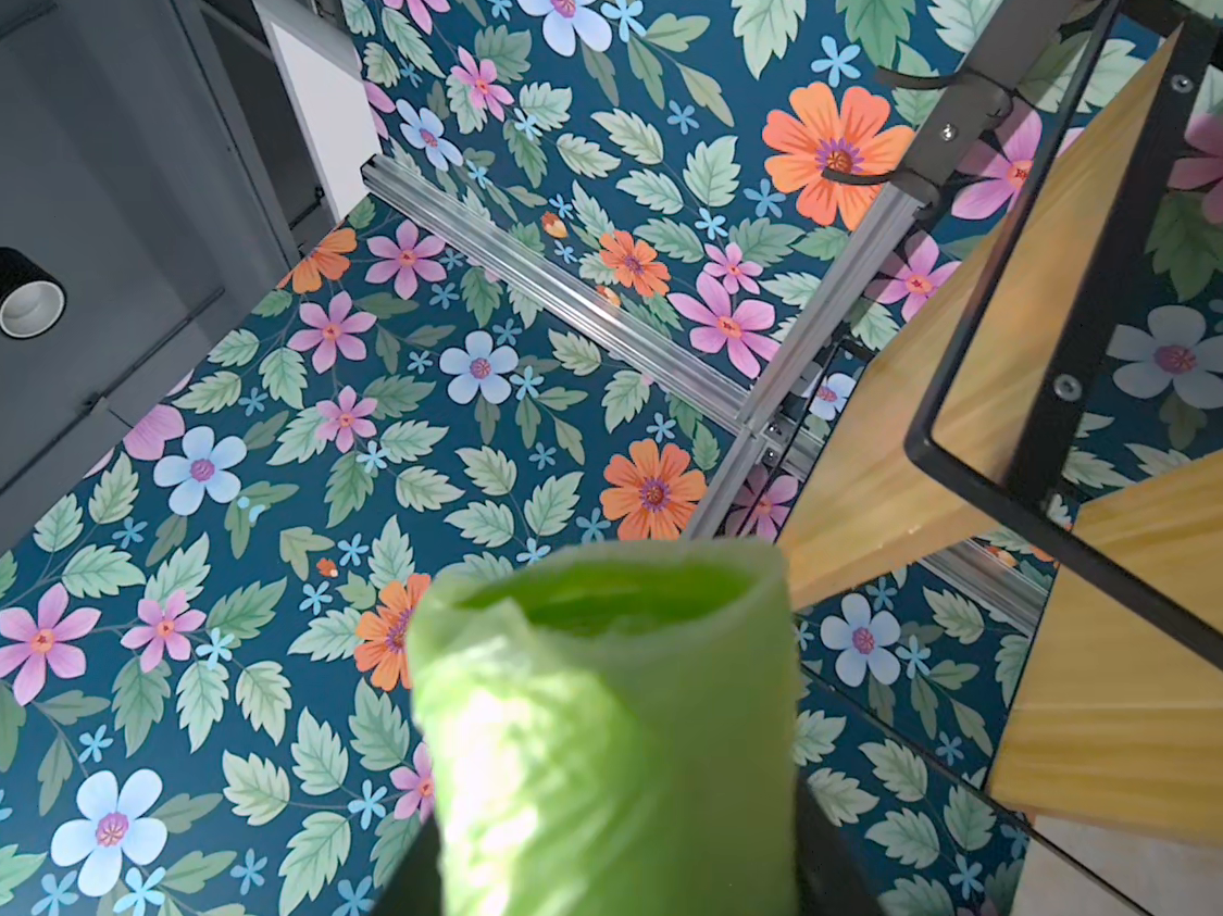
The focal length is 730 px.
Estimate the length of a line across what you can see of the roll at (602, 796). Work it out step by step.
Actual size ≈ 3.5 cm
Opposite edges: (437, 796), (794, 796)
Size in pixels = 794 - 437 = 357 px
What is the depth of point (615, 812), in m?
0.064
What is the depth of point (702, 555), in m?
0.081
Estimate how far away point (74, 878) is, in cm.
58.1
